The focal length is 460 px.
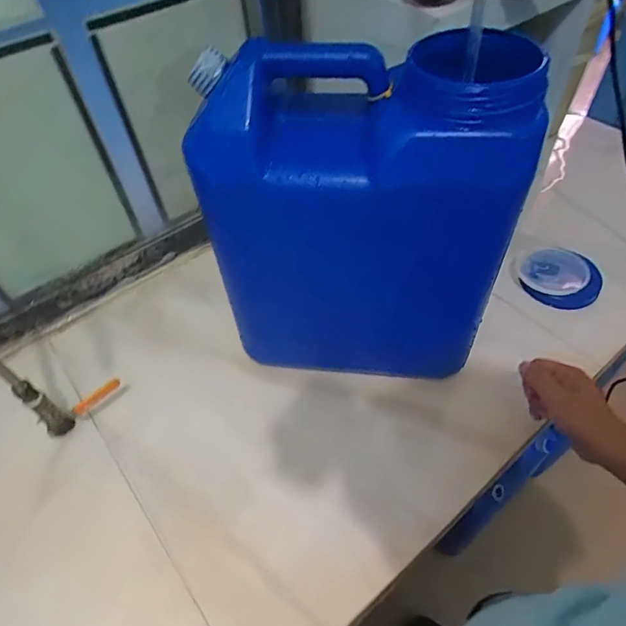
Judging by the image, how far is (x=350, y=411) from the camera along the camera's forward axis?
622mm

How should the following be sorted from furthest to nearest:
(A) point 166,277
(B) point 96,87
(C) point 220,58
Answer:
(A) point 166,277
(B) point 96,87
(C) point 220,58

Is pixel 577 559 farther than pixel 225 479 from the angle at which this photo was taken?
Yes

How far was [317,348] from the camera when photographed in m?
0.60

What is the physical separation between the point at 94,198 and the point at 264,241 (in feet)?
1.18

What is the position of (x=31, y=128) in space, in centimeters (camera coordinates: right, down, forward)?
(-37.1, -24.3, 61.0)

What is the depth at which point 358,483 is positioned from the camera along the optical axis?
1.883ft

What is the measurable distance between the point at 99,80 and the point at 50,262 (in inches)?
10.95

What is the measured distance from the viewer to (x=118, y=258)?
767mm

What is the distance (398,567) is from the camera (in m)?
0.51

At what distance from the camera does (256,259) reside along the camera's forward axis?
51.4cm

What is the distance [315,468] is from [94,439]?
303mm

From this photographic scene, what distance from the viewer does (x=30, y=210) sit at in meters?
0.66

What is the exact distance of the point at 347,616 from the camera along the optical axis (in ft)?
1.58

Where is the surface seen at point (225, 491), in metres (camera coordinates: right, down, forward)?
(-0.109, 0.224, 0.572)

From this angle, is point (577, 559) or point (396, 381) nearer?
point (396, 381)

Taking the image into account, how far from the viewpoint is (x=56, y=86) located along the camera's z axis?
1.921ft

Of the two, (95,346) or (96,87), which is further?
(95,346)

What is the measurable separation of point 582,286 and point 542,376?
0.26 m

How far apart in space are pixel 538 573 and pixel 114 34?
1.48m

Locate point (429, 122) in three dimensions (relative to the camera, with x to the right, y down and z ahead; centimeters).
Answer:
(9.4, -15.3, 37.5)

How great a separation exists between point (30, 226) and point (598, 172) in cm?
107.0

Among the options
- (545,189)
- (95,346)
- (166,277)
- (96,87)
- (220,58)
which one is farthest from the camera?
(545,189)
